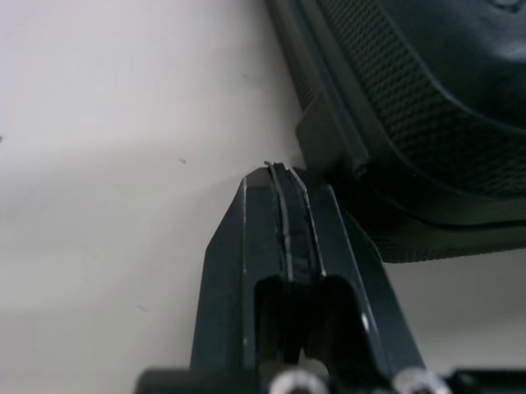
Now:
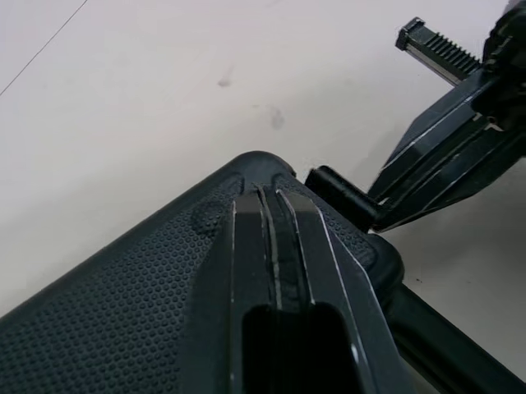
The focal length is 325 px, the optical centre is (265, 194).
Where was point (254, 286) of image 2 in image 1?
on the gripper
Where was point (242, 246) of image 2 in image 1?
on the gripper
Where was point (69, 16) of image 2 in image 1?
out of view
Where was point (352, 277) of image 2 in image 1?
on the gripper
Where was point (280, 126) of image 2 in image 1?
out of view
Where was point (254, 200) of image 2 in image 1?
on the gripper
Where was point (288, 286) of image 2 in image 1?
on the gripper
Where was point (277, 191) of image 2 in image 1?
on the gripper
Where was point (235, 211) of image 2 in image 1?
on the gripper
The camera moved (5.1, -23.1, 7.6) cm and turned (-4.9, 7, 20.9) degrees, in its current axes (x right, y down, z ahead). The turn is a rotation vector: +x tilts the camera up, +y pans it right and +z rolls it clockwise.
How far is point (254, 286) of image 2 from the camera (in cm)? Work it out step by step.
Match in image 1: it moves with the camera, so can't triangulate
Depth by eye ≈ 5.7 cm
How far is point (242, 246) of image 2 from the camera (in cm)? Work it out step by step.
Match in image 1: it moves with the camera, so can't triangulate
Depth by eye ≈ 6.3 cm
